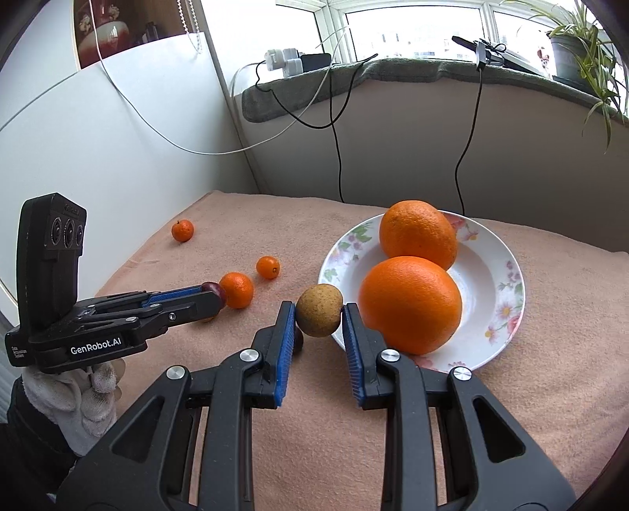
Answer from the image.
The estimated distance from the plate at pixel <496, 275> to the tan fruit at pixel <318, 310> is 168 millimeters.
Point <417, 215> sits 173 millimeters from the camera.
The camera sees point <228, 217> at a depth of 392 millimeters.
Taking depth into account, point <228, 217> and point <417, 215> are 316 millimeters apart.
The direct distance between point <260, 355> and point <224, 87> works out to 600 millimeters.
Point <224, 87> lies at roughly 457 millimeters from the camera.
